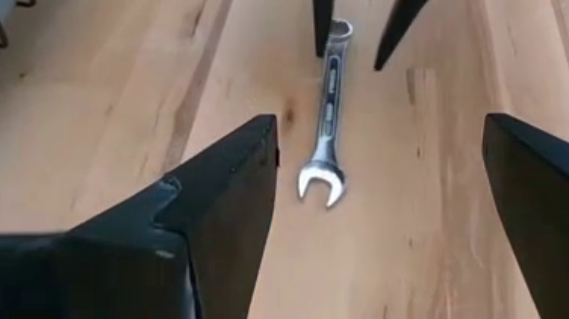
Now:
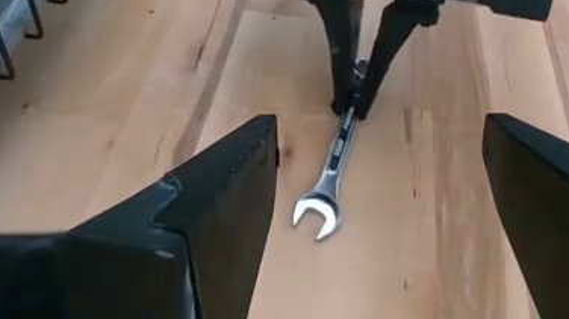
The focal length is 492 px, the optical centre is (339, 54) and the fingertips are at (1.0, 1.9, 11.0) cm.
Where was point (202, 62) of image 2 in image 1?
[199, 28]
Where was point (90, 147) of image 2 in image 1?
[88, 114]
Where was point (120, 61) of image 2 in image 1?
[115, 28]
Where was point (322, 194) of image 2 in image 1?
[327, 162]
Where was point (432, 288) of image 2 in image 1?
[437, 247]
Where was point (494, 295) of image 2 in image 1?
[499, 256]
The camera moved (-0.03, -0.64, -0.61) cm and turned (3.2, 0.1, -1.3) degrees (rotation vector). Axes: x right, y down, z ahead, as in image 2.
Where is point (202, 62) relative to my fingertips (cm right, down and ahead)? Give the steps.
In image 1: (199, 28)
Lens distortion: small
With the camera's turn undone = (199, 28) rotated by (-3.2, -0.1, 1.3) degrees = (199, 52)
Disparity in y = 52 - 62 = -10 px
Pixels from centre = 52 - 54 = -2 px
Depth = (focal length * move down - pixels from centre * move ahead) / disparity = (492 * (-0.64) - (-2) * (-0.61)) / (-10) = (-314.88 - 1.22) / (-10) = -316.1 / (-10) = 31.6 cm
Right of the camera = (x - centre x) * depth / focal length = (202 - 339) * 31.6 / 492 = -8.8 cm
Down from the camera = (y - centre y) * depth / focal length = (62 - 54) * 31.6 / 492 = 0.5 cm
From the fingertips = (right, down, depth) - fingertips = (-8.8, 0.5, 31.6) - (1.0, 1.9, 11.0) = (-9.8, -1.4, 20.6) cm
Would closing now pinch that exact spot? no
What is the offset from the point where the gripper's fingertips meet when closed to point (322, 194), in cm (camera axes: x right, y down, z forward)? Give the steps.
In image 1: (327, 162)
Lens distortion: small
With the camera's turn undone = (327, 162) rotated by (-3.2, -0.1, 1.3) degrees = (323, 191)
Disparity in y = 191 - 194 = -3 px, too small to triangulate
Estimated depth ≈ 25.7 cm
Right of the camera = (x - centre x) * depth / focal length = (322 - 339) * 25.7 / 492 = -0.9 cm
Down from the camera = (y - centre y) * depth / focal length = (194 - 54) * 25.7 / 492 = 7.3 cm
From the fingertips = (right, down, depth) - fingertips = (-0.9, 7.3, 25.7) - (1.0, 1.9, 11.0) = (-1.9, 5.4, 14.7) cm
Would closing now pinch that exact spot? no
